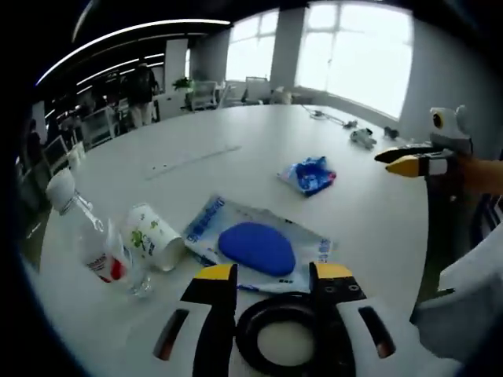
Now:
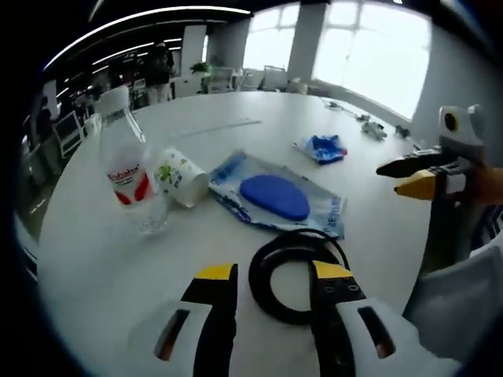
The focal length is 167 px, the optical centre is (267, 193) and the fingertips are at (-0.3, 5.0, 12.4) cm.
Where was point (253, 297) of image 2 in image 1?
[242, 357]
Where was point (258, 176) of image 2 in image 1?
[238, 225]
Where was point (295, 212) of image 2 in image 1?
[278, 267]
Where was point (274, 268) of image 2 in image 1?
[260, 329]
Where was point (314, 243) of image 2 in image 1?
[301, 301]
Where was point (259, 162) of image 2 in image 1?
[238, 208]
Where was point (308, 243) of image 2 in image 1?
[294, 302]
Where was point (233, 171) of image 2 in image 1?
[210, 222]
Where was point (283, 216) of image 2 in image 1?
[265, 273]
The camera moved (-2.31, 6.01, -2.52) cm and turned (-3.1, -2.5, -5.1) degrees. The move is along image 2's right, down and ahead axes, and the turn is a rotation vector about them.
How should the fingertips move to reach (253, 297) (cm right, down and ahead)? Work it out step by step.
Match in image 1: (242, 357)
Lens distortion: too large to triangulate
Depth by eye: about 14.7 cm
Right of the camera: about -1.4 cm
Down from the camera: about 10.7 cm
Offset = (right, down, depth) - fingertips = (-1.4, 10.7, 14.7) - (-0.3, 5.0, 12.4) = (-1.1, 5.7, 2.3) cm
Would the fingertips close on that exact spot? no
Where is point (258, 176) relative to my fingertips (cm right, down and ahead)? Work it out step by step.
Match in image 1: (238, 225)
Lens distortion: small
Without the rotation = (238, 225) rotated by (3.1, 2.5, 5.1) degrees = (243, 213)
Parallax in y = 213 - 176 = 37 px
Pixels from centre = 213 - 193 = 20 px
Depth = (focal length * move down - pixels from centre * move ahead) / parallax = (167 * 6.01 - 20 * (-2.52)) / 37 = (1003.67 - (-50.4)) / 37 = 1054.07 / 37 = 28.5 cm
Right of the camera = (x - centre x) * depth / focal length = (258 - 267) * 28.5 / 167 = -1.5 cm
Down from the camera = (y - centre y) * depth / focal length = (176 - 193) * 28.5 / 167 = -2.9 cm
Offset = (right, down, depth) - fingertips = (-1.5, -2.9, 28.5) - (-0.3, 5.0, 12.4) = (-1.2, -7.9, 16.1) cm
Would the fingertips close on that exact spot? no
